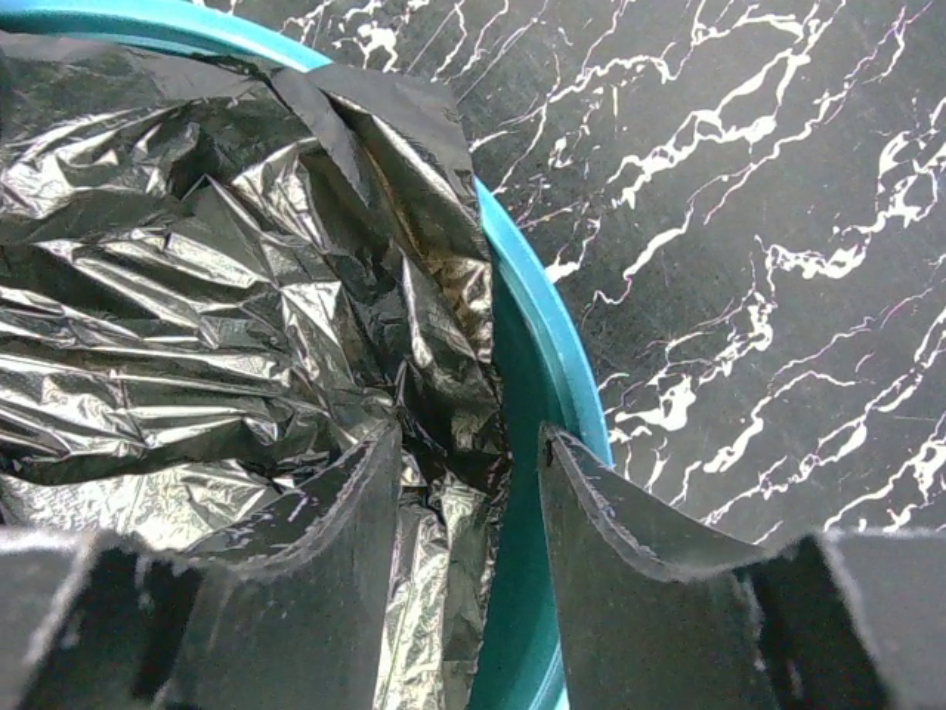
Estimate the left/right move needed to align the gripper with the trash bin at <540, 355>. right by 0.6 inches
how far in front of the tool tip is the trash bin at <540, 355>, along the approach about 0.3 inches
